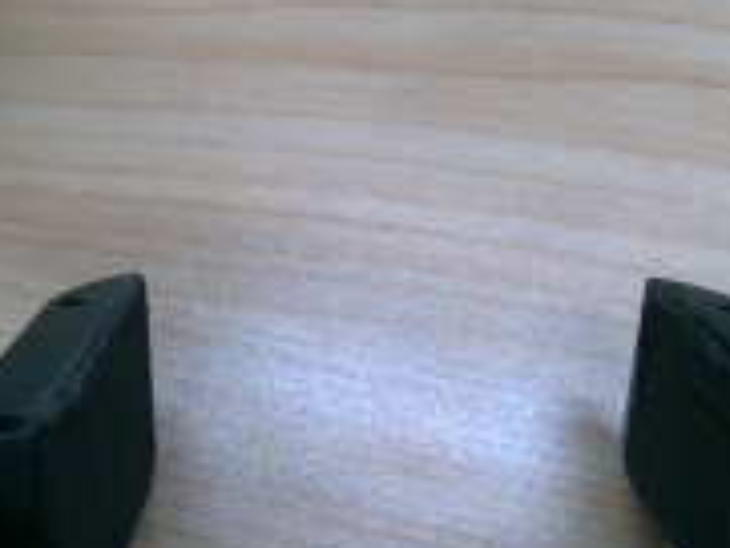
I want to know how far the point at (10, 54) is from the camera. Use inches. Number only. 5.4
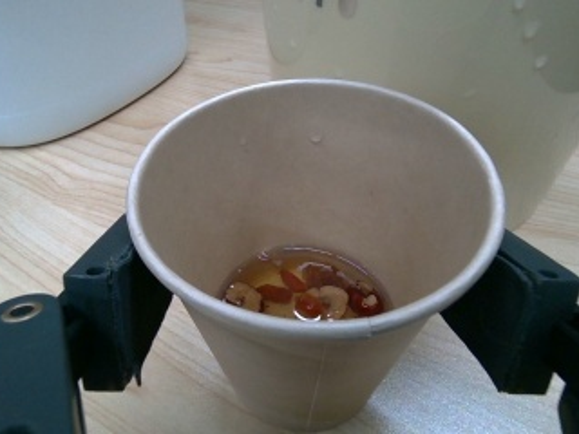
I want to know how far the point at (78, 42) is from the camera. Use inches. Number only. 8.2
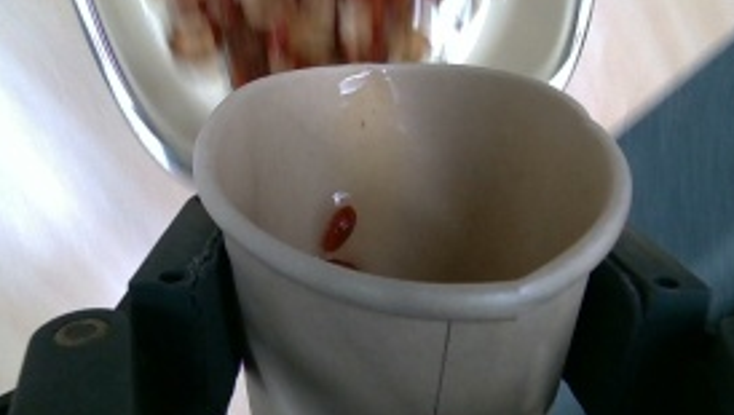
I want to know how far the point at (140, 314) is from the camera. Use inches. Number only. 2.9
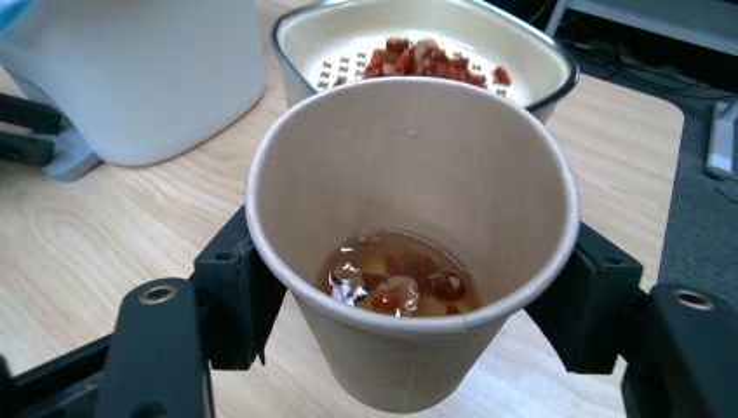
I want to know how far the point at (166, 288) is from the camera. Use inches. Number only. 2.7
